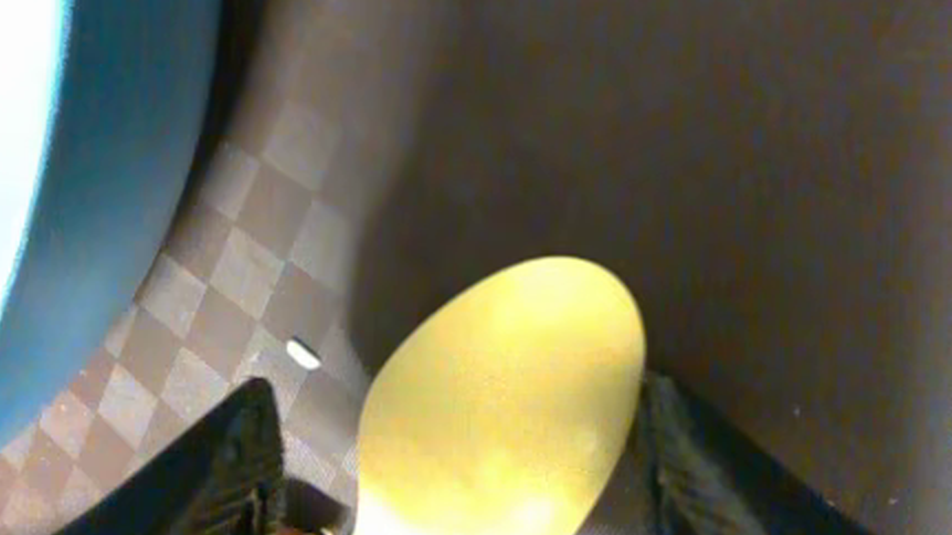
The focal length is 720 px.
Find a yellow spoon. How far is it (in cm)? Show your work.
Location: (504, 392)
Edges: (366, 399), (620, 447)
Size in pixels = √((620 − 366)² + (447 − 399)²) = 258 px
True size ≈ 3.7 cm
Depth = focal length × true size / size in pixels = 720 × 3.7 / 258 = 10.3 cm
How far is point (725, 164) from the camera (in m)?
0.09
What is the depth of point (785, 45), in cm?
9.1
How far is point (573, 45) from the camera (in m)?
0.10
